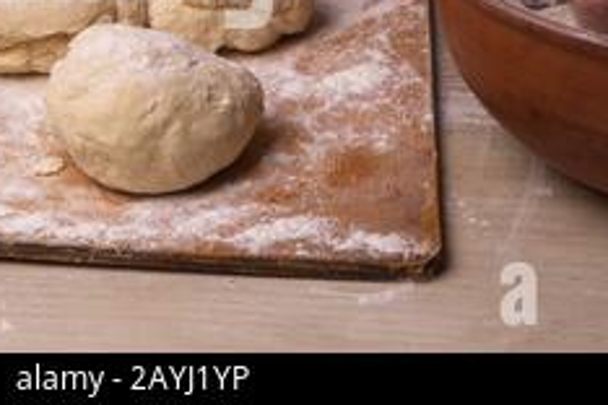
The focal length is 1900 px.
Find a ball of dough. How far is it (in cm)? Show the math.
Location: (149, 110)
Edge pixels: (48, 92), (255, 125)
Size in pixels = √((255 − 48)² + (125 − 92)²) = 210 px
Real size ≈ 9.6 cm
Depth = focal length × real size / size in pixels = 1900 × 9.6 / 210 = 86.9 cm
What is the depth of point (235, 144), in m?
0.86
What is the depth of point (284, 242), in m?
0.82
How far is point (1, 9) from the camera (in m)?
0.95
